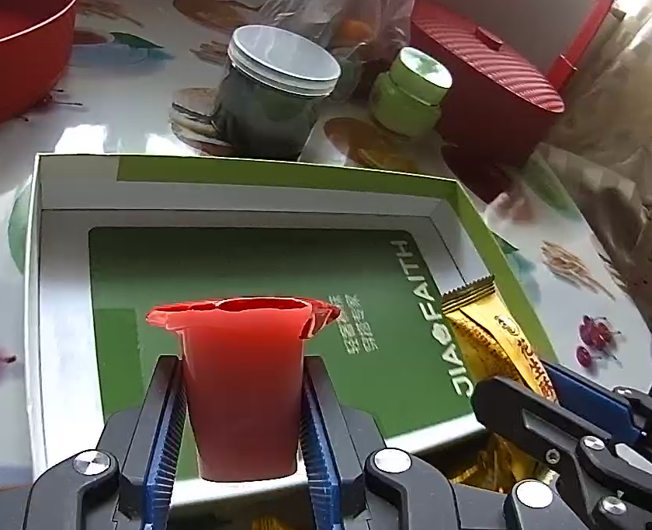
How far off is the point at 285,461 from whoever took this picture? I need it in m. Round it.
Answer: 0.11m
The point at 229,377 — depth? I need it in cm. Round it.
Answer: 10cm
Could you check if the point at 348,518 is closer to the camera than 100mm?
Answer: Yes
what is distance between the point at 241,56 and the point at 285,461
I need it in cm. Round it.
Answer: 22cm
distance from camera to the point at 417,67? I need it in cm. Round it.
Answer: 34cm
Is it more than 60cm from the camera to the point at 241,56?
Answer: No
